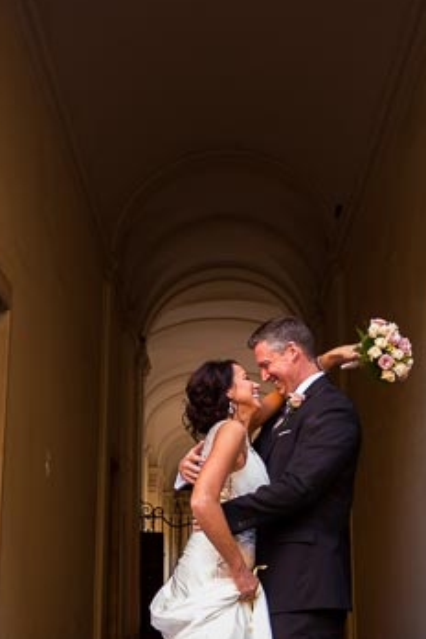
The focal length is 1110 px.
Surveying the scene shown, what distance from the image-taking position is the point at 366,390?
10.6 meters

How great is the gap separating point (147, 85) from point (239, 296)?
9967 millimetres

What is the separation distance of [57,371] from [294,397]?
576 cm

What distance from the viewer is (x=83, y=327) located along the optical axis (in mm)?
10695

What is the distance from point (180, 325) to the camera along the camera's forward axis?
836 inches

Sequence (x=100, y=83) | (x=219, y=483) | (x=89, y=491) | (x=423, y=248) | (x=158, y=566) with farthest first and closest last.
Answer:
(x=158, y=566) → (x=89, y=491) → (x=100, y=83) → (x=423, y=248) → (x=219, y=483)

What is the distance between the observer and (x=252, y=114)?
10807 millimetres

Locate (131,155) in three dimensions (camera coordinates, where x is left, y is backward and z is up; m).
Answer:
(0.82, -11.08, 1.65)

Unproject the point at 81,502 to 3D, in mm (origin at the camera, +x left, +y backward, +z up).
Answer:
(1236, -10503, -1718)

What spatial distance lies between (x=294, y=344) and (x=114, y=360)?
31.4 feet

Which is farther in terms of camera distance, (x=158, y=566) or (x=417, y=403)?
(x=158, y=566)

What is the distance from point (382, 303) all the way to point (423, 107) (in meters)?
2.38

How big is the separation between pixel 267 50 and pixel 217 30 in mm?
536

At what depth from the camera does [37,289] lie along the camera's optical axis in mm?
8160

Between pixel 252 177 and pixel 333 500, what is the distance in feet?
31.3

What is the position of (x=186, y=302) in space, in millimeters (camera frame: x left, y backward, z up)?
(469, -19585, 314)

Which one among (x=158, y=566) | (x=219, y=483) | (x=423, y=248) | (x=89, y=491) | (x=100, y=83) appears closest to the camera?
(x=219, y=483)

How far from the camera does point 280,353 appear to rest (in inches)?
142

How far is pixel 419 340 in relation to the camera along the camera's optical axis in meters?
7.90

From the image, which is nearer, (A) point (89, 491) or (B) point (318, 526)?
(B) point (318, 526)

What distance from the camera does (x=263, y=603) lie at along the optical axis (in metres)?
3.33

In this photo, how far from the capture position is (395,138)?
883 cm

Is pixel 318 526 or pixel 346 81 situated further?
pixel 346 81
